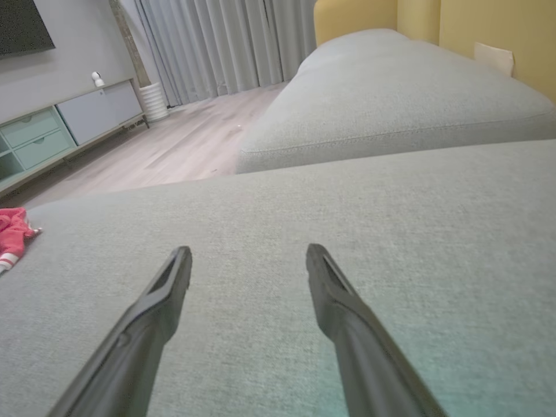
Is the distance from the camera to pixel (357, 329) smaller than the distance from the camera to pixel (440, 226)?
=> yes
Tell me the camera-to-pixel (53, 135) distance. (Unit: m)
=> about 1.91m
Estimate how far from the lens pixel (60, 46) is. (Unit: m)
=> about 2.38m
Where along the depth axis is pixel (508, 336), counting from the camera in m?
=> about 0.12m
